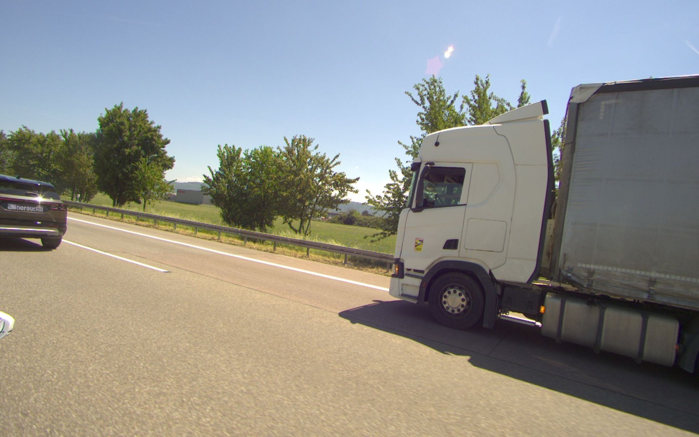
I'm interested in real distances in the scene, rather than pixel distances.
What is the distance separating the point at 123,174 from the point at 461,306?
3564 centimetres

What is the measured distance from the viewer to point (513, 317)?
5911mm

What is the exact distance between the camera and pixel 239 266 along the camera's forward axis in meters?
10.7

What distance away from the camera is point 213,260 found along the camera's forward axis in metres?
11.2

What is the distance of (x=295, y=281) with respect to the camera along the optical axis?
9.30m

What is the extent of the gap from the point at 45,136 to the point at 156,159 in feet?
66.8

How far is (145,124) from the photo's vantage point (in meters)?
35.3

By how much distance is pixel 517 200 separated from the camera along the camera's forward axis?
6042mm

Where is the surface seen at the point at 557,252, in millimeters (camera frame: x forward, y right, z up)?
(5644, 3242, -366)

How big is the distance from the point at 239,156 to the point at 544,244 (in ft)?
79.7

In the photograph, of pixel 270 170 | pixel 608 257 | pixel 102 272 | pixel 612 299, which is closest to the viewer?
pixel 608 257

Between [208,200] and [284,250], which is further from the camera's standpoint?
[208,200]

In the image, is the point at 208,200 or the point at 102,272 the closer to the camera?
the point at 102,272

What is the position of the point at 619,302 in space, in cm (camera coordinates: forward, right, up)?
(643, 480, -128)

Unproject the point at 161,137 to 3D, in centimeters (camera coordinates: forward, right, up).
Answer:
(3526, -1859, 855)

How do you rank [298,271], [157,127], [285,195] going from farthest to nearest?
[157,127], [285,195], [298,271]

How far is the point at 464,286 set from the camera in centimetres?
626

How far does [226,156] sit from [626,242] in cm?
2597

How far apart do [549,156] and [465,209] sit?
1577 mm

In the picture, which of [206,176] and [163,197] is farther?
[163,197]

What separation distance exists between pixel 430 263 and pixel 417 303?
203 centimetres

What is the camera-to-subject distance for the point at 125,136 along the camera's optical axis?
108 feet

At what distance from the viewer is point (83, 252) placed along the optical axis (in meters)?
9.40
